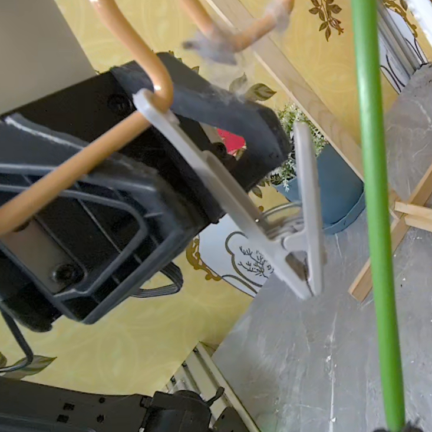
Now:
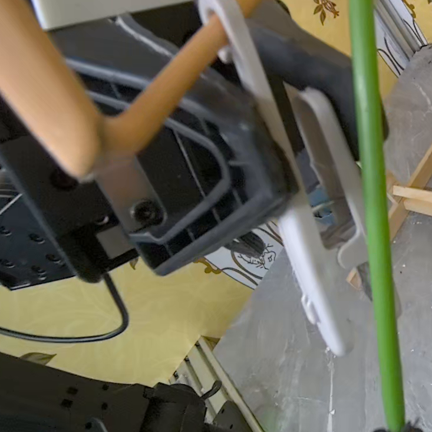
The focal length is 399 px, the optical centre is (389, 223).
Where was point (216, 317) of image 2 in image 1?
[215, 324]
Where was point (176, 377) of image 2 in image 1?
[173, 382]
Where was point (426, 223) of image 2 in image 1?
[426, 239]
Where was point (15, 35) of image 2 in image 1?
moved
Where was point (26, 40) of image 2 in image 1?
moved
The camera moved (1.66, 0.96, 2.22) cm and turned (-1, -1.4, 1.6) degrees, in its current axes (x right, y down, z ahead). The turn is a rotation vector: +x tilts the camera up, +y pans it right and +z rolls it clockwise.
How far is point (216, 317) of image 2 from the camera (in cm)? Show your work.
Same point in image 1: (215, 324)
Lens distortion: small, but non-square pixels can throw off triangulation
Depth ~ 76.7 cm
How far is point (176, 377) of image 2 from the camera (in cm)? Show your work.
Same point in image 1: (173, 382)
Lens distortion: small, but non-square pixels can throw off triangulation
Depth ~ 71.8 cm
